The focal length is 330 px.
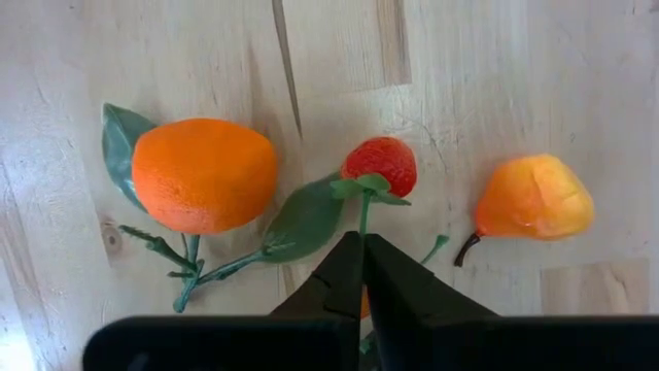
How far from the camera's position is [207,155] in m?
0.097

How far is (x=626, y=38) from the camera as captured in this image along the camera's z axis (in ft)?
0.390

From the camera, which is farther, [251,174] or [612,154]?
[612,154]

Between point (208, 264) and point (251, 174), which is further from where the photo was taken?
point (208, 264)

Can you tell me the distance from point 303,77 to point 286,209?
5.0 centimetres

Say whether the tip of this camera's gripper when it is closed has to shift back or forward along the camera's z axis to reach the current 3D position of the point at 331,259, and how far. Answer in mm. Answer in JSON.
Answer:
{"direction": "back", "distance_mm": 24}

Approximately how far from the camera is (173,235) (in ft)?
0.434

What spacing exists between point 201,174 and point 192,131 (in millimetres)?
17

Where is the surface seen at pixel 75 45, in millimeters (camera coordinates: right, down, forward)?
(-96, -53, 123)

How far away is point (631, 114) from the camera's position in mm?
123

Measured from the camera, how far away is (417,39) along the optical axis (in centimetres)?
12.0

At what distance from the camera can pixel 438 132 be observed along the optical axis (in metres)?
0.125

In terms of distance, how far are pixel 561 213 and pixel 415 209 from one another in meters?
0.048

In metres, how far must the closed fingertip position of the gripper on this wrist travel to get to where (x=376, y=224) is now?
0.023

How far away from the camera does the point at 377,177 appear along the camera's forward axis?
0.363 ft

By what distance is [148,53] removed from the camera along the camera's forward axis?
0.123 m

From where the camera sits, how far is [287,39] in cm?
12.1

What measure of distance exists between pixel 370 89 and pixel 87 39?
10.7 cm

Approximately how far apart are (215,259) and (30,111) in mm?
90

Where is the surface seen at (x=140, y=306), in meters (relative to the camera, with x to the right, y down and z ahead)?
(-0.080, 0.049, 0.138)

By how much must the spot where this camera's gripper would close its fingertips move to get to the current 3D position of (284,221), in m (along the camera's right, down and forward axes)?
(-0.028, -0.007, 0.016)

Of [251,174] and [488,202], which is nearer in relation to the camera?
[251,174]

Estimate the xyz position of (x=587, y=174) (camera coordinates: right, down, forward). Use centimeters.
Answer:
(9.8, -0.5, 12.7)

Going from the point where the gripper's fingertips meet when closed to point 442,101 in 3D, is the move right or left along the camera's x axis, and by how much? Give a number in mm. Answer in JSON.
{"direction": "right", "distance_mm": 31}

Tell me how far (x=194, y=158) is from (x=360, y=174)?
5.3cm
